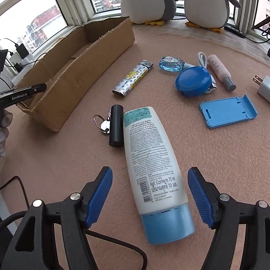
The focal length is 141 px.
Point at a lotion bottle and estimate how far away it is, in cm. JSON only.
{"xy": [151, 158], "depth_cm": 12.0}
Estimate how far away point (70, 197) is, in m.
0.07
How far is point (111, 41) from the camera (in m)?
0.20
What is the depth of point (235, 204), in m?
0.06
